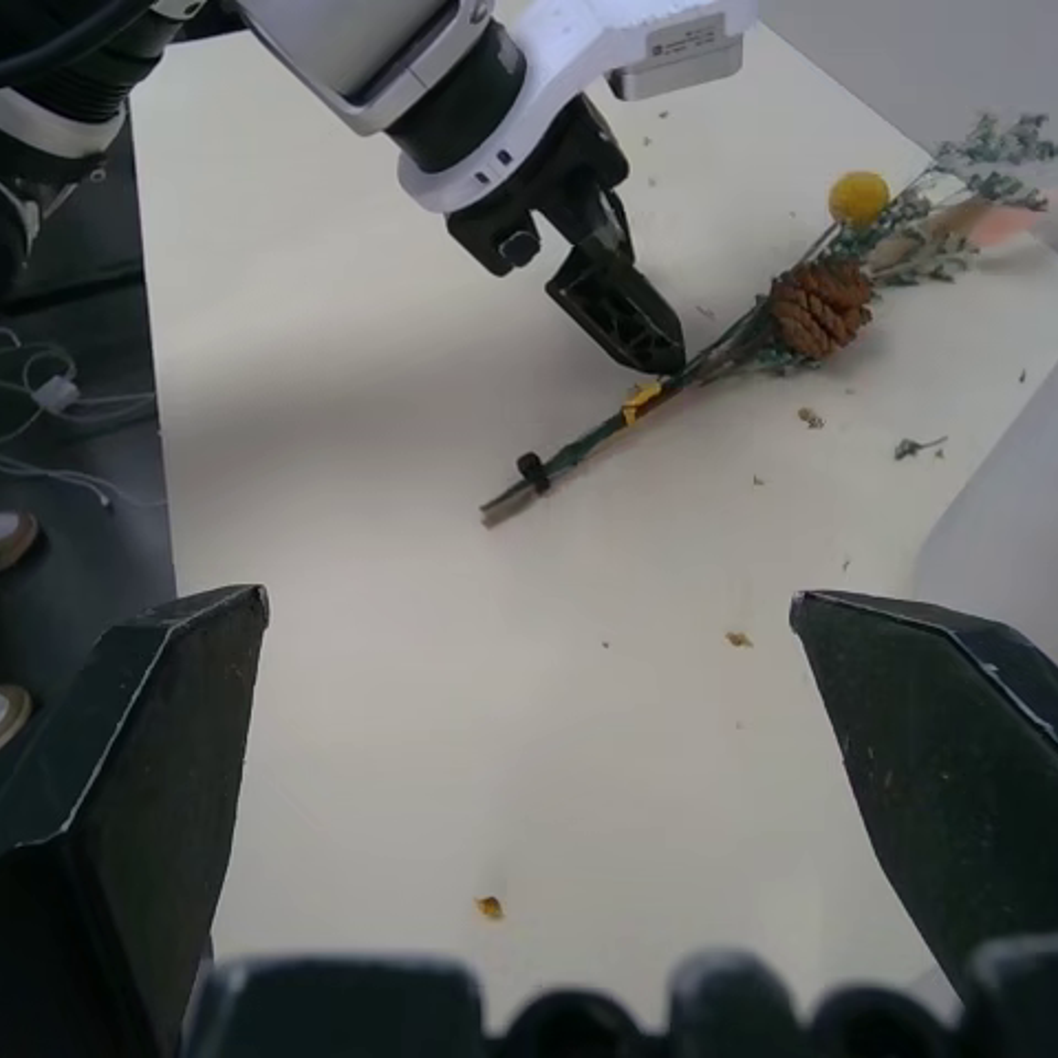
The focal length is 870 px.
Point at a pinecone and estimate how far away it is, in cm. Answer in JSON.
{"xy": [821, 298], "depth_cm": 35.4}
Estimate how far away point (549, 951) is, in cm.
23.1
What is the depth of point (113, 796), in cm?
6.2
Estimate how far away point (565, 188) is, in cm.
29.6
